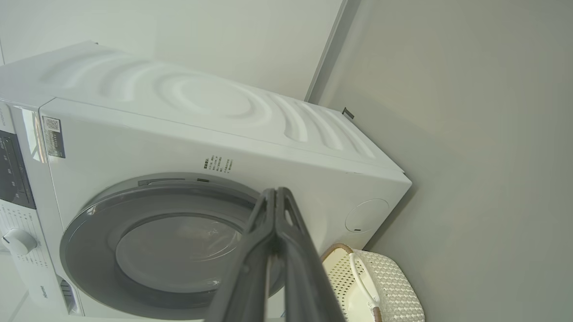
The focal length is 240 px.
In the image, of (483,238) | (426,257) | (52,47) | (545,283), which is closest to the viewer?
(545,283)

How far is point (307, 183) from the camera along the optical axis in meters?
0.490

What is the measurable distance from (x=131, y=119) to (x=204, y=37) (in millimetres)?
681

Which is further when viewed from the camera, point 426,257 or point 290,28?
point 290,28

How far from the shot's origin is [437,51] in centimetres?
62.2

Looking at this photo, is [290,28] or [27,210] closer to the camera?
[27,210]

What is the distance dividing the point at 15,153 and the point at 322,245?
1.995 ft

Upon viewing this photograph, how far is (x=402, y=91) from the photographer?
69.9 cm

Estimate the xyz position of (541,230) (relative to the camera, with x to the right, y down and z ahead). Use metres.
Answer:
(0.389, 0.104, 0.352)

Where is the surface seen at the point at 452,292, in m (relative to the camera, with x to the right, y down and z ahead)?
(0.318, 0.253, 0.441)

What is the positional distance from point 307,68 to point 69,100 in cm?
87.5

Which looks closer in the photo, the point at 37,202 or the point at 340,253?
the point at 37,202

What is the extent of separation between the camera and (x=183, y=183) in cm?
40.7

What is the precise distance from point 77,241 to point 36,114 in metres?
0.231

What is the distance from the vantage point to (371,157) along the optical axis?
0.634 meters

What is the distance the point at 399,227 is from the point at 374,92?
446mm

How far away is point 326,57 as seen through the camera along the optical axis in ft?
3.626

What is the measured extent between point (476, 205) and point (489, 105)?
0.194 meters

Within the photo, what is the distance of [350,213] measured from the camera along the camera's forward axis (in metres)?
0.566

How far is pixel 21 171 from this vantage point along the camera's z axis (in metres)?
0.353

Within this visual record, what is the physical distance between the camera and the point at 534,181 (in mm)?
379

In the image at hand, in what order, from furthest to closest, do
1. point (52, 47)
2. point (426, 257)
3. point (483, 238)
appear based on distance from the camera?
1. point (52, 47)
2. point (426, 257)
3. point (483, 238)

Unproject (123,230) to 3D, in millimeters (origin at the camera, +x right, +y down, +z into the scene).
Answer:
(-319, 135, 447)
